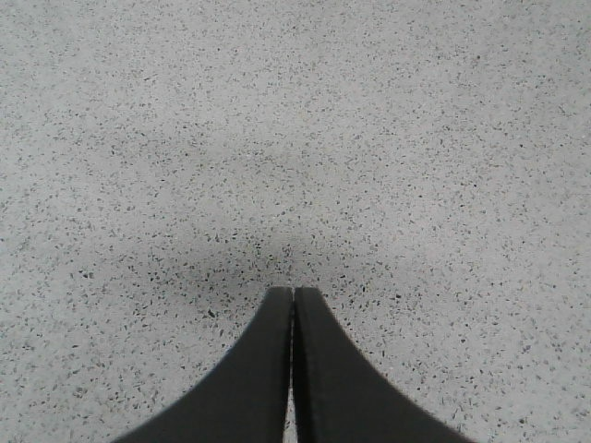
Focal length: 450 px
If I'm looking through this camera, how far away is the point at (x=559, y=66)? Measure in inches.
Roughly 14.8 inches.

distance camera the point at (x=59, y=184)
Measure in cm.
Roughly 32.6 centimeters.

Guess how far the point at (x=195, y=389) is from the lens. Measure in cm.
Roughly 7.0 centimeters.

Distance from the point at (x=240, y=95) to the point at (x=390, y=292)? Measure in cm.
Roughly 19.0 centimeters.

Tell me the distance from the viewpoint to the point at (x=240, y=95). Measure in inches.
Roughly 14.2 inches.

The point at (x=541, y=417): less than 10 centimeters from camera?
No.

